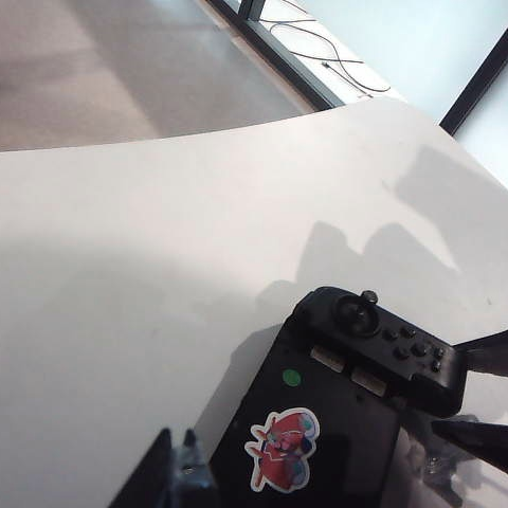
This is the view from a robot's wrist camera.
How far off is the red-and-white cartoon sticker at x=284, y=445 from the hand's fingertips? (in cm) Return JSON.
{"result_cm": 16.2}
